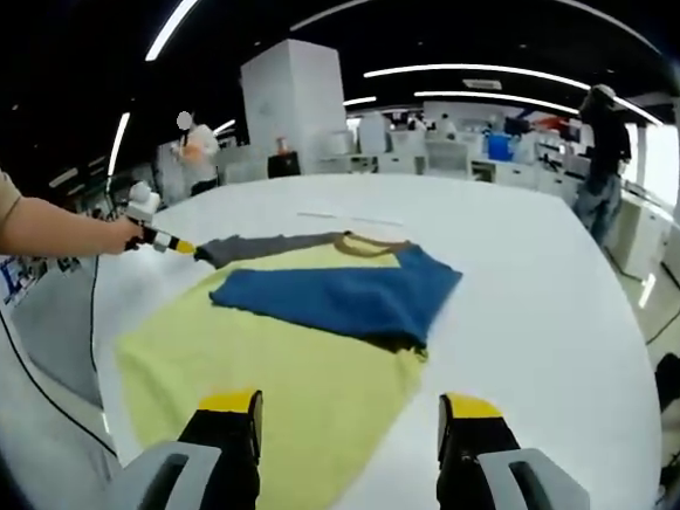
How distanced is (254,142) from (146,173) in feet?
10.822

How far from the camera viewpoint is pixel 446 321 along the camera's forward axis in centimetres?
22.9

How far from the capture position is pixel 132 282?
0.421 meters

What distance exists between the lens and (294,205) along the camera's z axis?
738 mm

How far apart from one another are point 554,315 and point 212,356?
38.3 cm

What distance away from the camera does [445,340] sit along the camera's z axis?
0.674 ft

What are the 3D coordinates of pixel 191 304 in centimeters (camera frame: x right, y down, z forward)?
(-22.0, 6.9, 31.4)

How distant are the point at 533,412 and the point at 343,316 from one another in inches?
8.08

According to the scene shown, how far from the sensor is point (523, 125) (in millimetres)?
3958

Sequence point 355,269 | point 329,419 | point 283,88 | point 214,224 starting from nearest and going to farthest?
point 329,419 → point 355,269 → point 214,224 → point 283,88

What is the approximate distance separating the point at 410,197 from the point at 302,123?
2544 millimetres

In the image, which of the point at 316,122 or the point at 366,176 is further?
the point at 316,122

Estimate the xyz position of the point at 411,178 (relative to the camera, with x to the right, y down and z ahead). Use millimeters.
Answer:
(289, -317, 952)

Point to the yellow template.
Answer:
[260, 383]

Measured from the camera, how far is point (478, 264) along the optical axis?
31.6cm

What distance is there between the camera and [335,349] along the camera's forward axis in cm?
21.7

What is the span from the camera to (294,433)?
0.142 metres

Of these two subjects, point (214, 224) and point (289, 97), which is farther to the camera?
point (289, 97)
